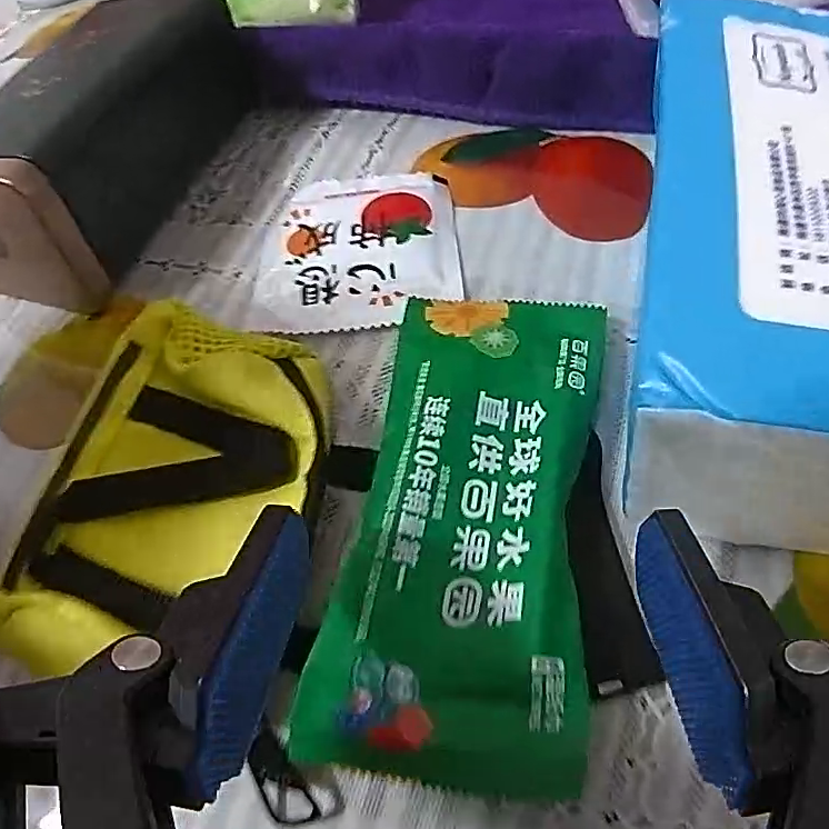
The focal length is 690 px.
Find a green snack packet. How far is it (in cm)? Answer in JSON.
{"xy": [469, 547], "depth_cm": 13.7}
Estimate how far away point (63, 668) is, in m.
0.117
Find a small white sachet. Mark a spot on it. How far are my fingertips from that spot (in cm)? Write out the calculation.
Where the fingertips would meet: at (478, 534), depth ~ 12.9 cm
Small white sachet: at (363, 252), depth ~ 20.8 cm
Forward = object depth - fingertip depth = 20.8 - 12.9 = 7.9 cm
Right of the fingertips ~ -3.4 cm
Down from the fingertips ~ -6.5 cm
Total distance = sqrt(forward**2 + right**2 + down**2) = sqrt(7.9**2 + (-3.4)**2 + (-6.5)**2) = 10.8 cm
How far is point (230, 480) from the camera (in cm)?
15.3
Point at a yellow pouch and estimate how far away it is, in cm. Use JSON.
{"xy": [158, 469], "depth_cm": 15.3}
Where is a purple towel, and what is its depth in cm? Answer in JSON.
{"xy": [491, 2], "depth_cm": 30.8}
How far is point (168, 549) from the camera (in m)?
0.143
